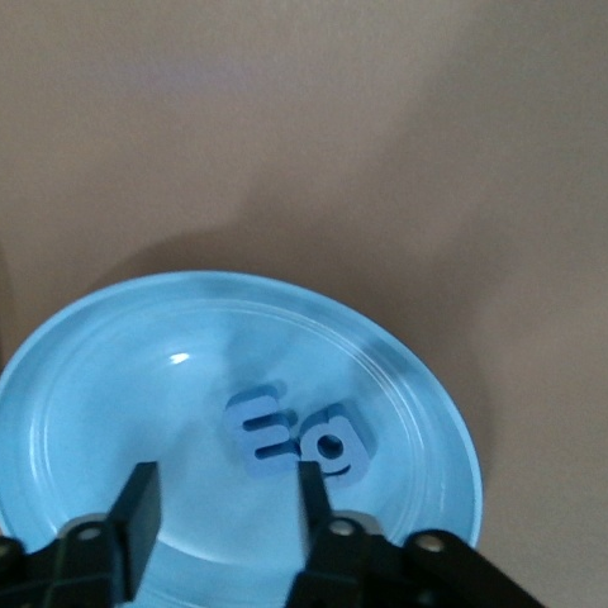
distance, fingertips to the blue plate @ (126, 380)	6 centimeters
